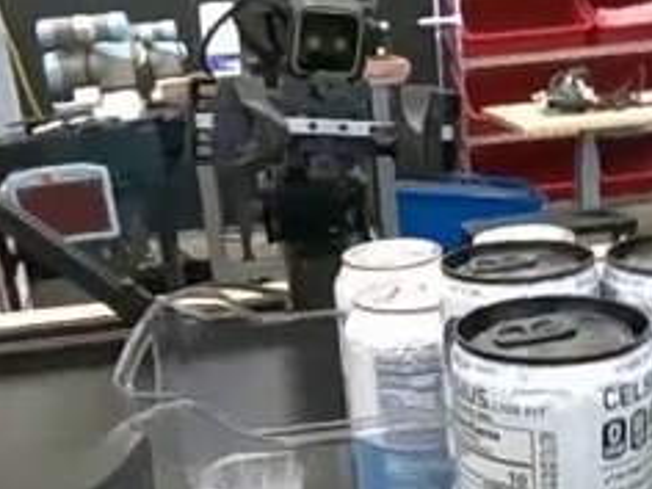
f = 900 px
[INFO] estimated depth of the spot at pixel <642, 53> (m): 2.78
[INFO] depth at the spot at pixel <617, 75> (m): 2.82
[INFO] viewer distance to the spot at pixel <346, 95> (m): 0.60
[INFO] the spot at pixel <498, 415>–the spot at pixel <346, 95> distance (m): 0.40
